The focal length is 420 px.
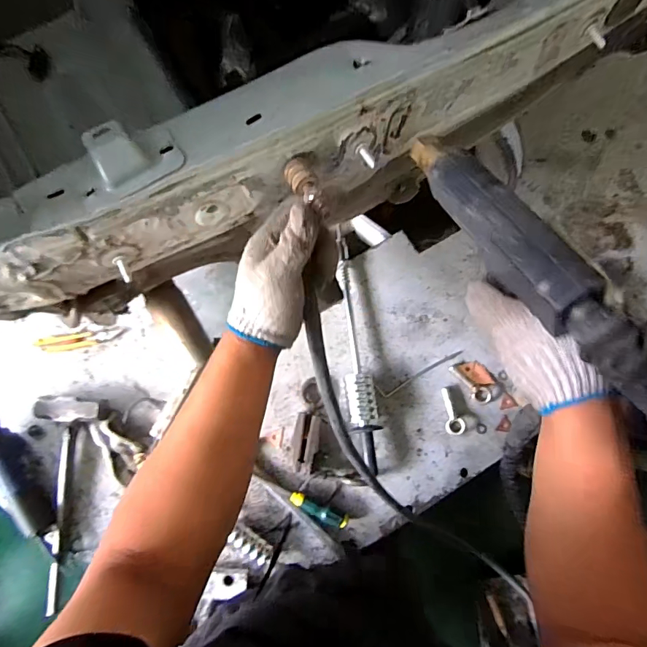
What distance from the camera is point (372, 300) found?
0.98 metres

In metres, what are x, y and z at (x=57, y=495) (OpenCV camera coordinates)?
(-0.544, 0.358, 0.897)

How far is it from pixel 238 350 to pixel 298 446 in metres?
0.54

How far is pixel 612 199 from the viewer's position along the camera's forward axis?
3.377ft

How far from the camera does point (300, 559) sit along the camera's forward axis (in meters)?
0.87

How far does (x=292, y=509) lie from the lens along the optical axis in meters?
0.88

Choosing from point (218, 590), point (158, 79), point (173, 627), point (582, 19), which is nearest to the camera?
point (173, 627)

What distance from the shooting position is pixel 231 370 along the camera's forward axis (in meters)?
0.40

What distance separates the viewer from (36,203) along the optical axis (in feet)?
1.24

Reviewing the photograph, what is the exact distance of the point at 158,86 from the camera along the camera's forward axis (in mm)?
587

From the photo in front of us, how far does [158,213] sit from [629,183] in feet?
3.76

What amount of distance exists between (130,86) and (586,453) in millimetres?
649

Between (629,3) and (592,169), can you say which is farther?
(592,169)

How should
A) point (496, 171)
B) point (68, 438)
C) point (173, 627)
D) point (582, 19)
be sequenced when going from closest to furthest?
point (173, 627)
point (582, 19)
point (68, 438)
point (496, 171)

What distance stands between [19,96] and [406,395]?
0.79 m

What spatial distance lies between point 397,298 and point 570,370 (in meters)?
0.72

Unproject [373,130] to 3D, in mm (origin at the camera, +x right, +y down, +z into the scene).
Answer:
(48, -173, 397)

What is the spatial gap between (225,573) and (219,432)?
2.150ft

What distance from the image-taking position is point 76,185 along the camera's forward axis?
0.37m

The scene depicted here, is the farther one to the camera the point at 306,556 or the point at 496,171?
the point at 496,171

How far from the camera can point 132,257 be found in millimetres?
405

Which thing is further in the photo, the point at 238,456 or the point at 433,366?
the point at 433,366

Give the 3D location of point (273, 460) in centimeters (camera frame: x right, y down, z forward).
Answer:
(-10.5, 30.1, 91.5)
